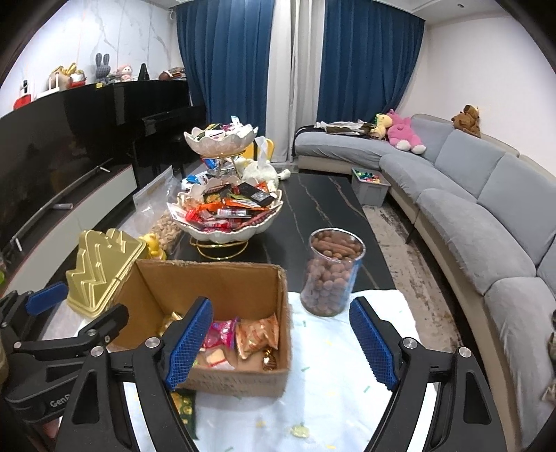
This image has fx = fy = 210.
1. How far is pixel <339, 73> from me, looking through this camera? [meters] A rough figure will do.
1.83m
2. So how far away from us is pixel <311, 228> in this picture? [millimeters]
629mm
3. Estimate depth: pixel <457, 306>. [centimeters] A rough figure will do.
81cm
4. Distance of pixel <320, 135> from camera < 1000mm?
no
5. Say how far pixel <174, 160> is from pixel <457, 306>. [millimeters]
2459mm
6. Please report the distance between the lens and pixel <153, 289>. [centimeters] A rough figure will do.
31cm
